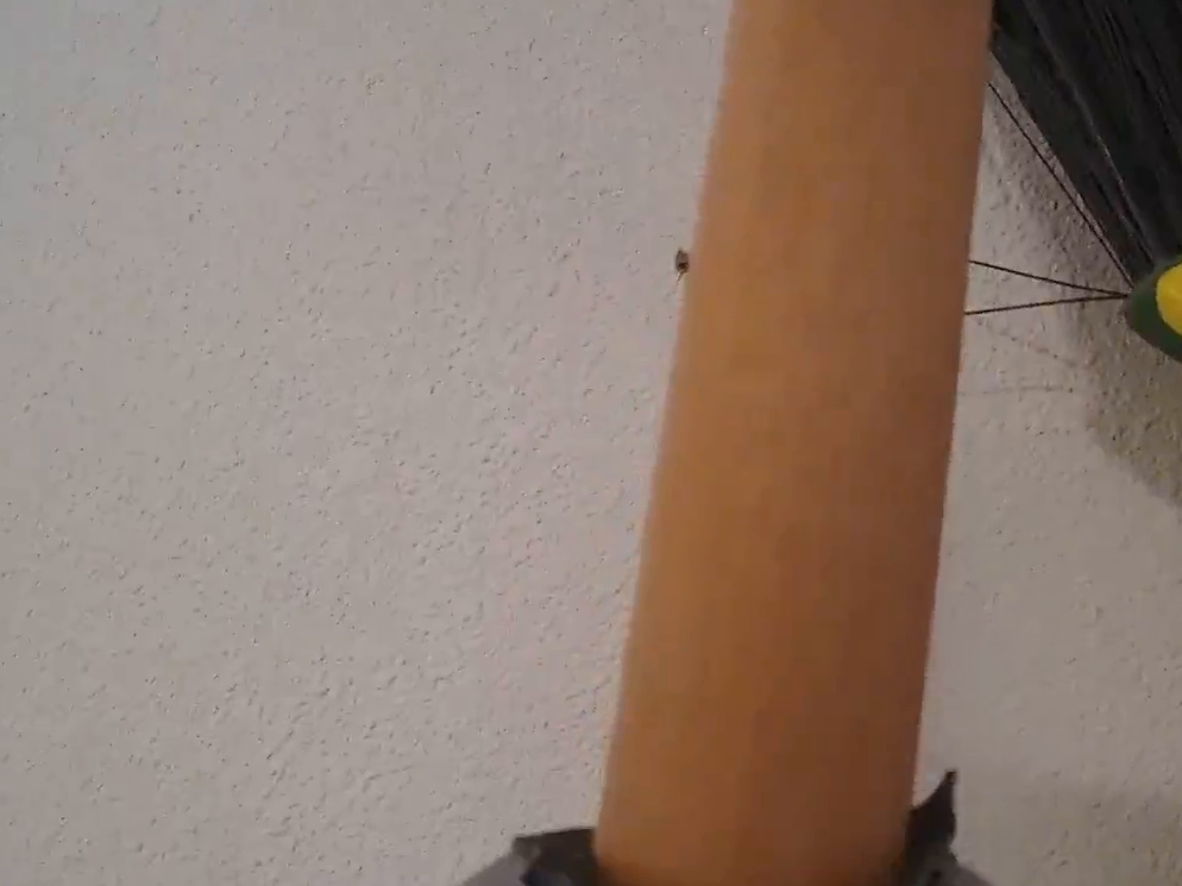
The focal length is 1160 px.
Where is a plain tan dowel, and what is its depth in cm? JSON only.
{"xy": [769, 705], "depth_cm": 9.9}
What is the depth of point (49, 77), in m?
0.498
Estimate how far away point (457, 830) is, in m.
0.399
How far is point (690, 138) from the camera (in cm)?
44.7
